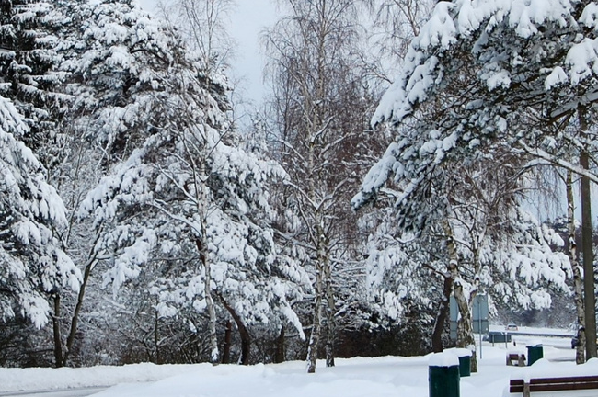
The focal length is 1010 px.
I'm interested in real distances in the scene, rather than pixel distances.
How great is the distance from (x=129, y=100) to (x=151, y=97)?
6.79ft

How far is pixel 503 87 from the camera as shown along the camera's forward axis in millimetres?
12175

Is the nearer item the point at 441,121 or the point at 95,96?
the point at 441,121

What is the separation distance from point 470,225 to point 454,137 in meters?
19.1

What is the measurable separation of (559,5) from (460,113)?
2.05m

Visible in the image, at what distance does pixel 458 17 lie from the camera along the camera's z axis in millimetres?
11557

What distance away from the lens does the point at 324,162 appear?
27.4m

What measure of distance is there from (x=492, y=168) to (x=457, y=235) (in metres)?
10.9

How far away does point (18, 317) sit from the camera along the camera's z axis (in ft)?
118

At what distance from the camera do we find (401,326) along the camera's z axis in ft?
149

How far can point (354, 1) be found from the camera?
30027 mm

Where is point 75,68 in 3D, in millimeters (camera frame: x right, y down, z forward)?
(-7999, -4661, 35541)

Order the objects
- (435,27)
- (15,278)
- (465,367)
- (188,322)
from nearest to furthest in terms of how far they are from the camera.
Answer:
1. (435,27)
2. (465,367)
3. (15,278)
4. (188,322)

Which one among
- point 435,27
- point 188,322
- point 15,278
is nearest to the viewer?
point 435,27

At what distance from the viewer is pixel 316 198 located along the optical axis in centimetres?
2736

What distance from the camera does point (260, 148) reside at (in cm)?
3609

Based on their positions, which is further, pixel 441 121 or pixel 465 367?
pixel 465 367

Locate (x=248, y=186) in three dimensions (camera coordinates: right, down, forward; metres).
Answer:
(-1.76, -0.44, 35.30)

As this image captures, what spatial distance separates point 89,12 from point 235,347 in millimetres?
18855

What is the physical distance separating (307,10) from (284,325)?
14.6 meters

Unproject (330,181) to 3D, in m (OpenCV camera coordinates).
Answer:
(0.96, -0.55, 32.17)

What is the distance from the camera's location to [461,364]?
25.9 metres

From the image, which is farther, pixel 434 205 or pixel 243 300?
pixel 243 300
